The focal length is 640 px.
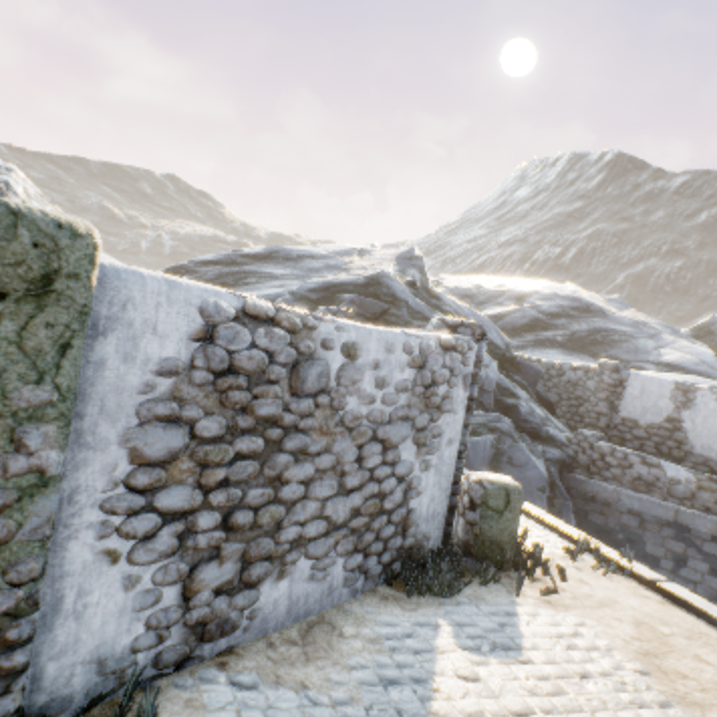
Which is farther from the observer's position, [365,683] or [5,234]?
[365,683]

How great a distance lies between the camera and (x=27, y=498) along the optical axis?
12.4 ft

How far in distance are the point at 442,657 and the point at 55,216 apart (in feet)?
16.4

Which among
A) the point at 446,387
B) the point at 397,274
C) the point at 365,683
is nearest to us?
the point at 365,683

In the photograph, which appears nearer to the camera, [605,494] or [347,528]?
[347,528]

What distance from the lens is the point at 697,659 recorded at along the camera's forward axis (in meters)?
6.96

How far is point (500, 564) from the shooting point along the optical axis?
8652mm

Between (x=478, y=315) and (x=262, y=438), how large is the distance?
627 inches

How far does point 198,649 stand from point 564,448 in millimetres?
14375

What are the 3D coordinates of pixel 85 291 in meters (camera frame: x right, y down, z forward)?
(-1.59, -0.40, 3.84)

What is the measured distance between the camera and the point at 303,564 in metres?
6.23

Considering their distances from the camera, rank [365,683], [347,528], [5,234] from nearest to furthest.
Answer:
[5,234] → [365,683] → [347,528]

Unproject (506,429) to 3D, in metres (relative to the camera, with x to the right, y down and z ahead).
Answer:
(3.86, 1.84, 16.56)

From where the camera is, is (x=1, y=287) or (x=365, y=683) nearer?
(x=1, y=287)

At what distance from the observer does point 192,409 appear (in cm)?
483

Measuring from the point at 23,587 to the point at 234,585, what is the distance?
1.97m

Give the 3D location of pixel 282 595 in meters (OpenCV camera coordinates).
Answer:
(-0.68, 2.19, 6.06)

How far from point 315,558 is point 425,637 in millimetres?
1351

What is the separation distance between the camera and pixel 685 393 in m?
16.6

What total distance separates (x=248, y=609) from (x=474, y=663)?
2.17m

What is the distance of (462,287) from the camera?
31.7 meters

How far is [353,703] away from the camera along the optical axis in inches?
201

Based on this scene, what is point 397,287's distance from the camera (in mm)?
19191
